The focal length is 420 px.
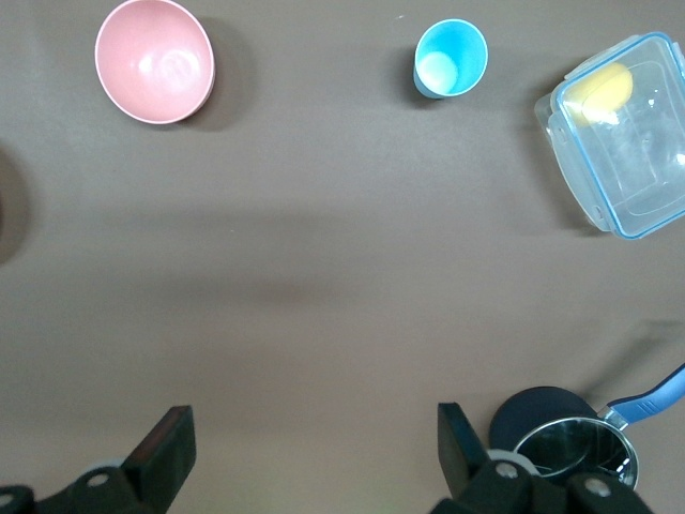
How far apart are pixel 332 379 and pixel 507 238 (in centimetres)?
31.8

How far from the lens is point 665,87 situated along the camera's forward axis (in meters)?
0.473

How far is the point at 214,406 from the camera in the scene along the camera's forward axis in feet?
2.024

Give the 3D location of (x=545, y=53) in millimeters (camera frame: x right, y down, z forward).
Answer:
(250, -257, 514)

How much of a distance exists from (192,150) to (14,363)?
16.47 inches

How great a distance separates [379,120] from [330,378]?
0.366 meters

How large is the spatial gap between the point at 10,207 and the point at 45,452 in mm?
378

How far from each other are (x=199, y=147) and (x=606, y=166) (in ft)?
1.670

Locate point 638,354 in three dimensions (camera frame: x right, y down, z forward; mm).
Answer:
(423, 139, 591)

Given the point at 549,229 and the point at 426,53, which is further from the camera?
the point at 549,229

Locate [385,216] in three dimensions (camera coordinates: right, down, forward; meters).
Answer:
(0.055, -0.056, 0.557)

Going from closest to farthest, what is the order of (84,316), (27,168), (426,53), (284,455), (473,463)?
(473,463)
(426,53)
(27,168)
(84,316)
(284,455)

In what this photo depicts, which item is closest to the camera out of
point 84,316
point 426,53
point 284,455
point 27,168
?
point 426,53

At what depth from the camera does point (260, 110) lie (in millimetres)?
534

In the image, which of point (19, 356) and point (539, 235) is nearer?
point (539, 235)

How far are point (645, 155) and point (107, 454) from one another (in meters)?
0.860

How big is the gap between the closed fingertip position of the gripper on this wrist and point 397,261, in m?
0.417

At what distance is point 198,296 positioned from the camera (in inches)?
22.95

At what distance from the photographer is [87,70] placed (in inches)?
20.68

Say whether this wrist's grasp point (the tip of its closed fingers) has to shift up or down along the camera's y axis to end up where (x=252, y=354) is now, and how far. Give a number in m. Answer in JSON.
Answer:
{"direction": "down", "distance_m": 0.080}

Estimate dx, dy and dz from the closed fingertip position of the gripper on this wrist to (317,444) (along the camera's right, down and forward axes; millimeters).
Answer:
(-32, 224, 464)

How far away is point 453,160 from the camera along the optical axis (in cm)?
54.2

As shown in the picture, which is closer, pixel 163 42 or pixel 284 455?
pixel 163 42

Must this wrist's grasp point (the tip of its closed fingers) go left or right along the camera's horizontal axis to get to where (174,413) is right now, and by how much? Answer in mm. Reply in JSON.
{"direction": "left", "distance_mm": 47}

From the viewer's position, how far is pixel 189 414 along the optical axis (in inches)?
5.96

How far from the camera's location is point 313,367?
23.67 inches

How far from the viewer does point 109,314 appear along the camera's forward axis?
23.27 inches
